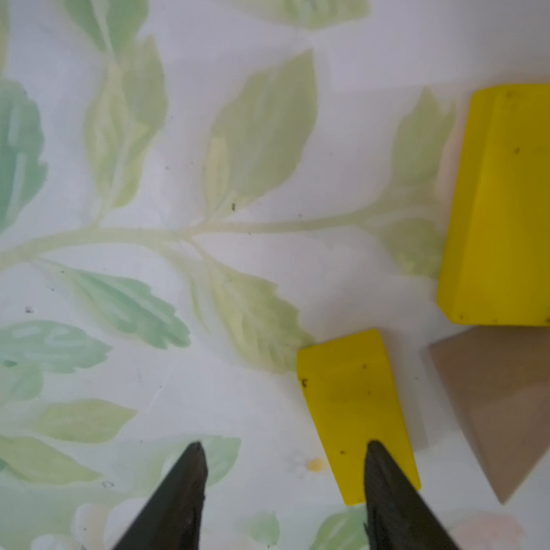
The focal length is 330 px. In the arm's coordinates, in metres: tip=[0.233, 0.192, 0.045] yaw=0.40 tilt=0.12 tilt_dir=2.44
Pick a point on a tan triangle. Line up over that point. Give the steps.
Tan triangle: at (523, 392)
Where the gripper would land: (291, 367)
Error right in the picture ≈ 0.066 m
Error up in the picture ≈ 0.018 m (measured parallel to the ground, though from here the point appears below the landing spot)
Picture right, in the arm's axes = (cos(yaw), sin(yaw)) = (cos(0.40), sin(0.40)) = (0.921, 0.389)
Picture up, in the arm's axes = (-sin(yaw), cos(yaw)) = (-0.389, 0.921)
Move = error right × picture right + error up × picture up = 0.066 × (0.921, 0.389) + 0.018 × (-0.389, 0.921) = (0.054, 0.042) m
Target = tip + move = (0.233, 0.192) + (0.054, 0.042) = (0.287, 0.234) m
Distance to move = √(0.054² + 0.042²) = 0.068 m
Lined up already (within 0.02 m)? 0.068 ≥ 0.02, so no
